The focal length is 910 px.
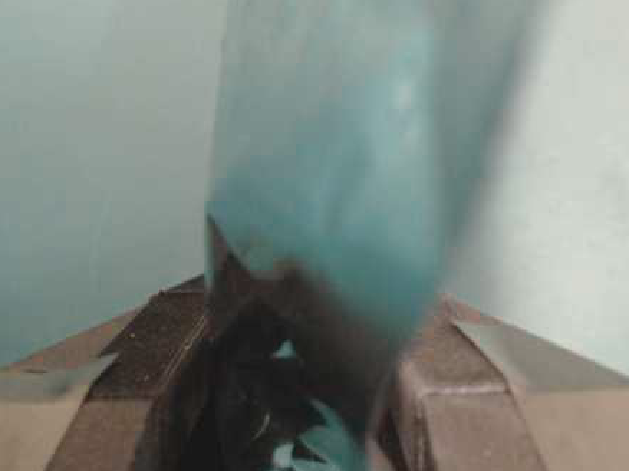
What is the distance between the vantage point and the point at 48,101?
0.186 meters

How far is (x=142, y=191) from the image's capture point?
0.178 m

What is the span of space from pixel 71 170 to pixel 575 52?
0.371 feet

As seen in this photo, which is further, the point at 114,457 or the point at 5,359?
the point at 5,359

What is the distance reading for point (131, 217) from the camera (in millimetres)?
175

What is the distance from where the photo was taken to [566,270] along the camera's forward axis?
0.180 m

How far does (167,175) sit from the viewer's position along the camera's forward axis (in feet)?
0.591

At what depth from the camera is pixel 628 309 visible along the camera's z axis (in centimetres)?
17.7

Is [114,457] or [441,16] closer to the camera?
[114,457]

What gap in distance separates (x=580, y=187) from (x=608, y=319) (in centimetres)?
3.0

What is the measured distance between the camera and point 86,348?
0.099m

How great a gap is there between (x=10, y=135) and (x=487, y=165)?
3.83 inches

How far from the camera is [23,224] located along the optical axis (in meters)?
0.172

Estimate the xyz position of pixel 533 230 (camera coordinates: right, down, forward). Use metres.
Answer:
(0.044, -0.001, 0.184)

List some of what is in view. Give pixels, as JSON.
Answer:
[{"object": "bag", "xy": [356, 118]}]

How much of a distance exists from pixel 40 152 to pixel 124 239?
26 millimetres

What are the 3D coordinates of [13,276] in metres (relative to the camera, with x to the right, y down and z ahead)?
(-0.055, 0.007, 0.167)

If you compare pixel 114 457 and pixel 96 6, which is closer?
pixel 114 457
